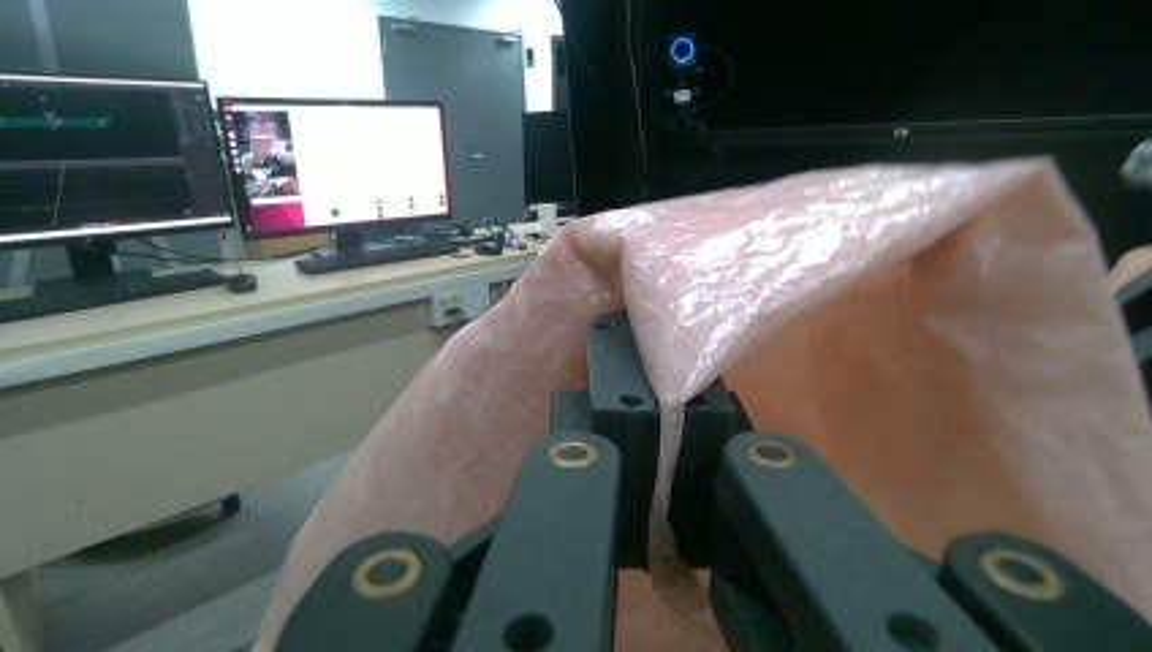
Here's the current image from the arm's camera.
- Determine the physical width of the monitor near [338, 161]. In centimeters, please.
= 35.7
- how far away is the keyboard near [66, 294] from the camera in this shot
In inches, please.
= 48.7
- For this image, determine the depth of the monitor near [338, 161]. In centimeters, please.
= 161.2
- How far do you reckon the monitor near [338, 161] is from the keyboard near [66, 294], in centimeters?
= 68.6
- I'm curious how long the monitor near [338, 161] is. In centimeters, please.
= 59.0
